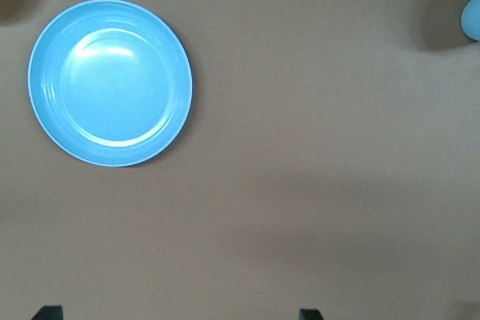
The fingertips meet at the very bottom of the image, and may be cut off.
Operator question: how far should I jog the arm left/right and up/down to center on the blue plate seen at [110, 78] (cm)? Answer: left: 11.1 and up: 13.7
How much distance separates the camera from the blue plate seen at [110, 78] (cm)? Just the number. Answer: 49.9
